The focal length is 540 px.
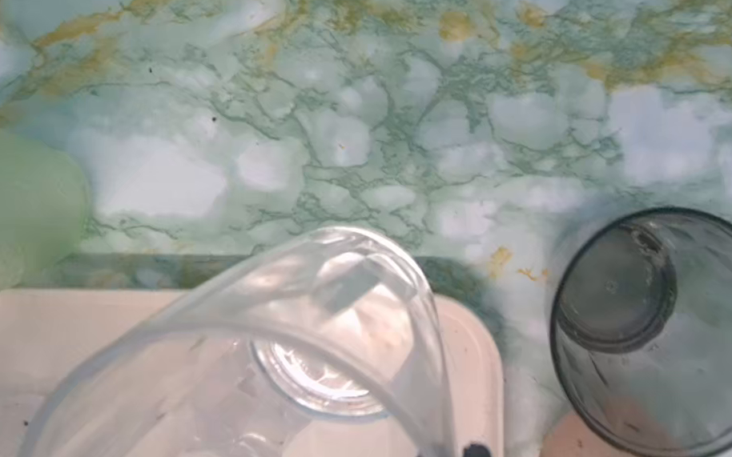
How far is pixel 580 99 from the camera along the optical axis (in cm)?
22.7

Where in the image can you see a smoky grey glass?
(670, 338)

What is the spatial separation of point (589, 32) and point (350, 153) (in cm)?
11.9

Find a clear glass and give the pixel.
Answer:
(230,454)

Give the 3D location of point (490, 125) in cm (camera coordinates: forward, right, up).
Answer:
(23.6, 5.8, 4.4)

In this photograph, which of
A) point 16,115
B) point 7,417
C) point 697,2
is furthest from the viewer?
point 16,115

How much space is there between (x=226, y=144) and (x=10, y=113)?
4.22 inches

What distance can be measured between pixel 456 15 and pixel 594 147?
84 millimetres

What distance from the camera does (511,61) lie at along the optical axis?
9.11 inches

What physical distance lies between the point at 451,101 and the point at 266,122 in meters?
0.09

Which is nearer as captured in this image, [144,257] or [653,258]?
[653,258]

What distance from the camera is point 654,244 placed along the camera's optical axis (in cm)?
22.0

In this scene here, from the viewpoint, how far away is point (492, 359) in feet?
0.77

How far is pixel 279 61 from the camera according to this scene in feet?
0.83

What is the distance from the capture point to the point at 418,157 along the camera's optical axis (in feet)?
0.80

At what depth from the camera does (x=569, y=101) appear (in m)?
0.23

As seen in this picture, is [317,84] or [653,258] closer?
[653,258]

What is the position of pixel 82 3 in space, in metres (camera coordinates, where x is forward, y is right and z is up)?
(0.268, -0.132, 0.102)

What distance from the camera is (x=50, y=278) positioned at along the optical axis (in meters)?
0.28
